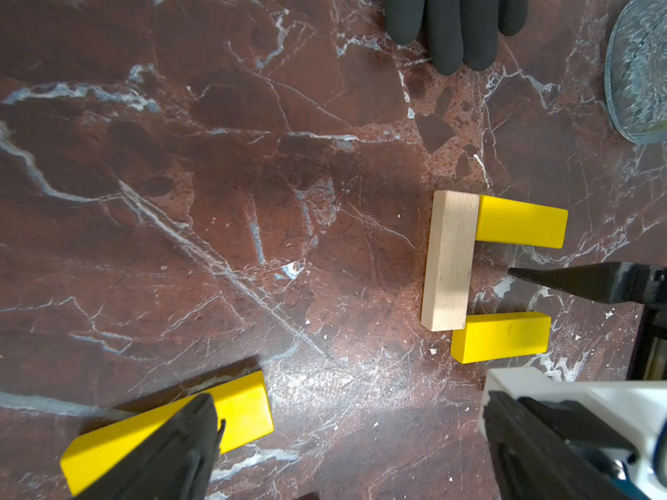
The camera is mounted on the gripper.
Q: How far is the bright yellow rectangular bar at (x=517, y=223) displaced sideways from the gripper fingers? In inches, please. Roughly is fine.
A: right by 5
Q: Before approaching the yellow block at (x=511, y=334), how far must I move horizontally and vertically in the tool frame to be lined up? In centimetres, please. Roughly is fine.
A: right by 13, down by 7
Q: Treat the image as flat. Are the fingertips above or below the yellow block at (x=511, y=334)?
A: below
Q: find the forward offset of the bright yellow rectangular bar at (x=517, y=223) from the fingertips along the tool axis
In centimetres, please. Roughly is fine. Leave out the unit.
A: 13
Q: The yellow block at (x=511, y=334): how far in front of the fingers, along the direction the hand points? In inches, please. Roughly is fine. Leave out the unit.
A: 4
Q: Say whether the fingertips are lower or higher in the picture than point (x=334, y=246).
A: lower
